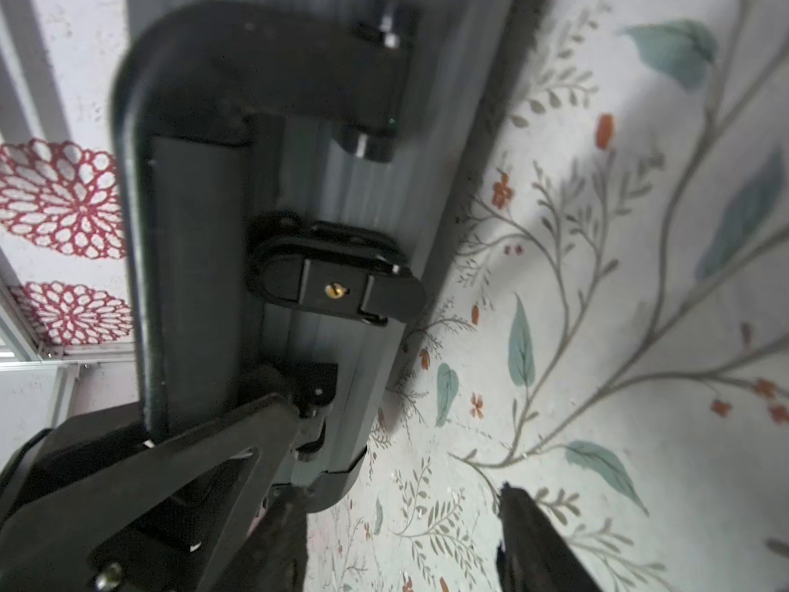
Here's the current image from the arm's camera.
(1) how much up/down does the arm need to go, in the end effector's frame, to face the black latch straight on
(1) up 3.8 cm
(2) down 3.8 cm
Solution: 1
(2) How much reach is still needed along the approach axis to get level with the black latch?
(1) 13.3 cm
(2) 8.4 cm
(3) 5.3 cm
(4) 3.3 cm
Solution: 3
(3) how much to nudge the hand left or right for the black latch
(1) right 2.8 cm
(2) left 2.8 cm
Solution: 2
